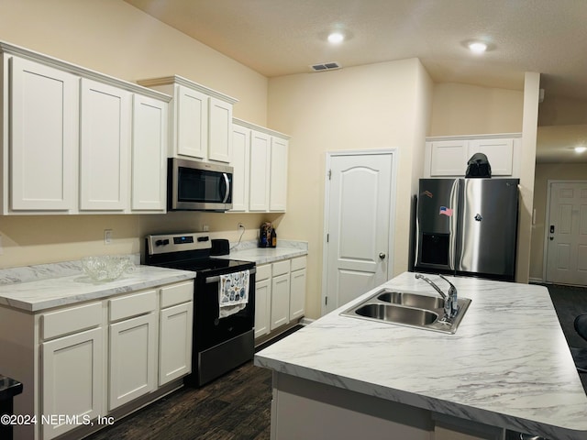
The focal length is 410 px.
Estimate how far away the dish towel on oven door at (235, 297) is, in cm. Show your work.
Endpoints: (234, 272), (234, 314)
Physical span: about 33.7 cm
Span in pixels = 314 - 272 = 42 px
Distance = focal length * physical span / span in pixels = 410 * 33.7 / 42 = 329.0 cm
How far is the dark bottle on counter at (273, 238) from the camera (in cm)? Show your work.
Endpoints: (273, 227), (274, 247)
Physical span: about 24.0 cm
Span in pixels = sqrt((274 - 273)^2 + (247 - 227)^2) = 20 px
Distance = focal length * physical span / span in pixels = 410 * 24.0 / 20 = 492.0 cm
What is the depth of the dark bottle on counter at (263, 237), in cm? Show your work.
Endpoints: (263, 225), (263, 247)
Physical span: about 26.6 cm
Span in pixels = 247 - 225 = 22 px
Distance = focal length * physical span / span in pixels = 410 * 26.6 / 22 = 495.7 cm
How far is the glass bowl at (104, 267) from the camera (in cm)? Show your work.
Endpoints: (82, 268), (134, 265)
Physical span: about 33.3 cm
Span in pixels = sqrt((134 - 82)^2 + (268 - 265)^2) = 52 px
Distance = focal length * physical span / span in pixels = 410 * 33.3 / 52 = 262.6 cm
